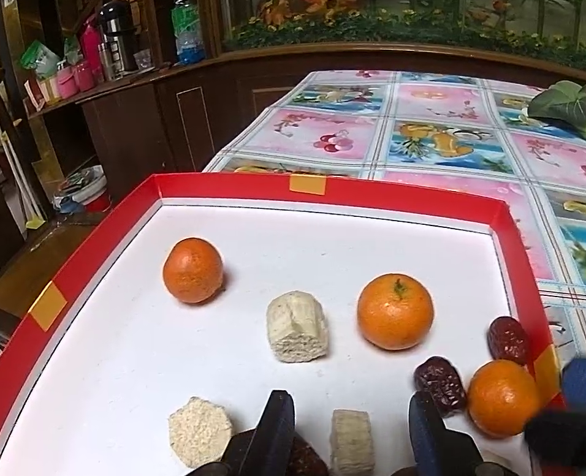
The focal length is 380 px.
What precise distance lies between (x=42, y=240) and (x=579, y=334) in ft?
3.627

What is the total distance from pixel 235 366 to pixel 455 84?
0.536 m

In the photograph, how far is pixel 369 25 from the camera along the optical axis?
1155mm

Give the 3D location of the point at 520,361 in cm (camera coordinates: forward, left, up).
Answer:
(13.5, -9.7, -5.1)

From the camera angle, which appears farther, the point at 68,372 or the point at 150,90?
the point at 150,90

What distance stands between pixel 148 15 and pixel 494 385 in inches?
62.47

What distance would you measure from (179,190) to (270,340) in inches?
6.61

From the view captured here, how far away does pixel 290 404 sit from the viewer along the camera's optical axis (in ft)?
0.364

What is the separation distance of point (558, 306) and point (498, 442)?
0.333 feet

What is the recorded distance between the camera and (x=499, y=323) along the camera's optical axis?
15.1cm

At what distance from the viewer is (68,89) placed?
1.380 metres

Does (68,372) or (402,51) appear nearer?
(68,372)

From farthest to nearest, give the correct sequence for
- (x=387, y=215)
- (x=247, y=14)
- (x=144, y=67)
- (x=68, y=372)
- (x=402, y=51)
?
(x=144, y=67) → (x=247, y=14) → (x=402, y=51) → (x=387, y=215) → (x=68, y=372)

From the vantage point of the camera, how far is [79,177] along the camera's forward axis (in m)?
1.625

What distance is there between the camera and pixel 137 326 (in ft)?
0.613

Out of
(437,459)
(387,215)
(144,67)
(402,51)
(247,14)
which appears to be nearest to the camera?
(437,459)

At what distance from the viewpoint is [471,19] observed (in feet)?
3.429

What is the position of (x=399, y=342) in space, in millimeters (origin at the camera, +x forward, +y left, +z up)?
(148, -44, -43)

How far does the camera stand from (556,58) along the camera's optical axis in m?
0.979

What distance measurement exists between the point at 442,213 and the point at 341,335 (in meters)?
0.116

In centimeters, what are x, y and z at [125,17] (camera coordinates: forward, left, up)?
(137.3, 77.7, 101.2)

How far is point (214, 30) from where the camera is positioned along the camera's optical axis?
124.0 centimetres

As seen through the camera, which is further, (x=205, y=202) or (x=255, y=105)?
(x=255, y=105)
